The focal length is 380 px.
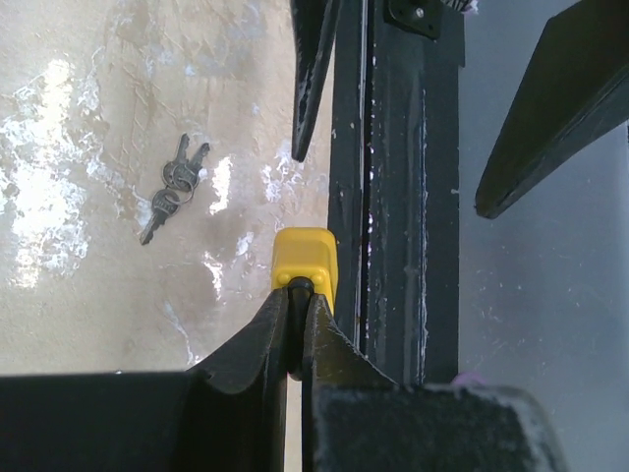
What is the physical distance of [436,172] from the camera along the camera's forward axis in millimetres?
384

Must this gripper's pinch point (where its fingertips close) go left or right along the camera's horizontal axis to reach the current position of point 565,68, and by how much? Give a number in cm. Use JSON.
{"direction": "right", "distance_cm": 8.5}

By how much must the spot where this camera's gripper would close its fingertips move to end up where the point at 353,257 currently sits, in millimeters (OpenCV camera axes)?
(36, -9, 187)

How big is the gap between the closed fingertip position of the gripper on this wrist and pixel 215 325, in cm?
14.3

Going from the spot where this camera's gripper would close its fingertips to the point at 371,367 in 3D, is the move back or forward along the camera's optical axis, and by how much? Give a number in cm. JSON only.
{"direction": "back", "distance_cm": 6.6}

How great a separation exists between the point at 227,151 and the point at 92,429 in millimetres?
272

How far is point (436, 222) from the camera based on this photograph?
377 millimetres

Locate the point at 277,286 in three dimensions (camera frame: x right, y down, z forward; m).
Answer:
(-0.017, 0.018, 0.149)

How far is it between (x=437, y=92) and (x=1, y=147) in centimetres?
36.8

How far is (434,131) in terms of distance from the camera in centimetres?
38.8

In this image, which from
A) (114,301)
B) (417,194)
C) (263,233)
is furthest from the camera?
(417,194)

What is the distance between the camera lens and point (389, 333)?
340mm

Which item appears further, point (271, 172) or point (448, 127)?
point (448, 127)

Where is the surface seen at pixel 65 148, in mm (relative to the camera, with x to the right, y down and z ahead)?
(-158, -56, 234)

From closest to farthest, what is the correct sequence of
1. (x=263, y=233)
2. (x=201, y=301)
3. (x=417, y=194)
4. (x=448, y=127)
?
1. (x=201, y=301)
2. (x=263, y=233)
3. (x=417, y=194)
4. (x=448, y=127)

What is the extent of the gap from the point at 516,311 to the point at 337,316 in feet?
0.760

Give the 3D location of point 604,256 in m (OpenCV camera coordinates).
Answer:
(0.403, 0.024, 0.538)

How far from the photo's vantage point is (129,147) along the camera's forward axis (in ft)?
0.828

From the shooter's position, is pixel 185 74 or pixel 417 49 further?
pixel 417 49

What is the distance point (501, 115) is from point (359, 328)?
12.22 inches

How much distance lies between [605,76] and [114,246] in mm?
256

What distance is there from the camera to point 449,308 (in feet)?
1.229

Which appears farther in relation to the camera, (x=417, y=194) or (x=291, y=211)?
(x=417, y=194)

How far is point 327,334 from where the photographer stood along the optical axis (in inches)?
3.98

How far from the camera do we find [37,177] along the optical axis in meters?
0.225

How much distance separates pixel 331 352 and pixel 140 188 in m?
0.214

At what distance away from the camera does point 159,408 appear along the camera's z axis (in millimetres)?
36
